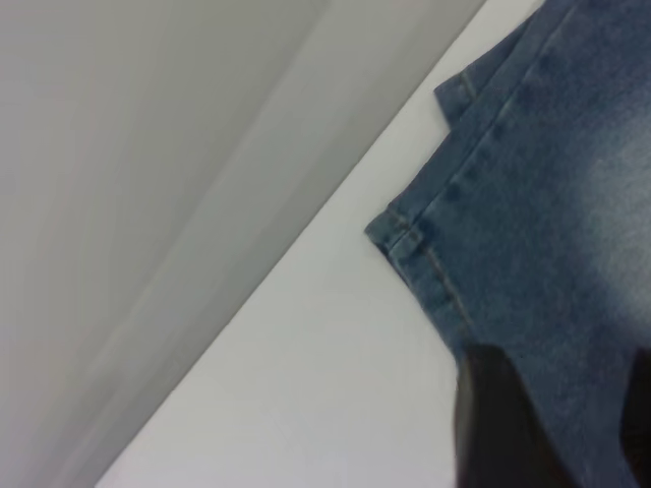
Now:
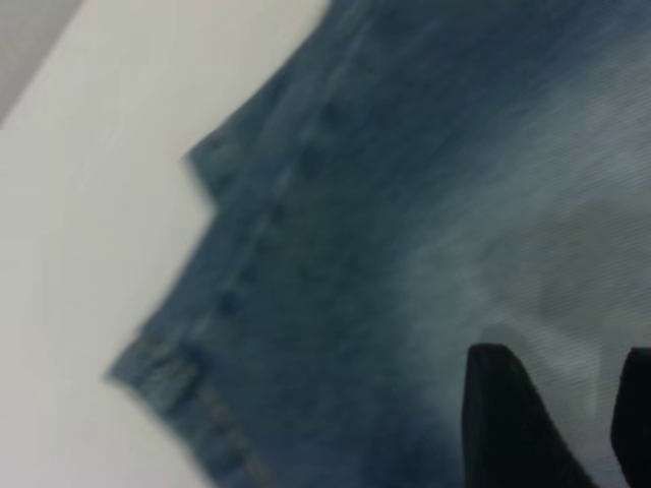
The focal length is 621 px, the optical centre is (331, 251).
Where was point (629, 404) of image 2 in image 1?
on the gripper
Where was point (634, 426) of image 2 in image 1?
on the gripper
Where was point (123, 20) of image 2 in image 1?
out of view
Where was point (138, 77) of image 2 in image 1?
out of view
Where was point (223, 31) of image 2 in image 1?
out of view
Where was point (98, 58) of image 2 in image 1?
out of view
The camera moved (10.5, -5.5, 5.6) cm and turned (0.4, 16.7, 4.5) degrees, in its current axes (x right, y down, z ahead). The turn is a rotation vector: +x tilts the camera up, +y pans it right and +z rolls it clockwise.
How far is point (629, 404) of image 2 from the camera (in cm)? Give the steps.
Match in image 1: it moves with the camera, so can't triangulate
Depth ~ 12.4 cm
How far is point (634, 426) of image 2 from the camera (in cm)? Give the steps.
Match in image 1: it moves with the camera, so can't triangulate
Depth ~ 12.2 cm
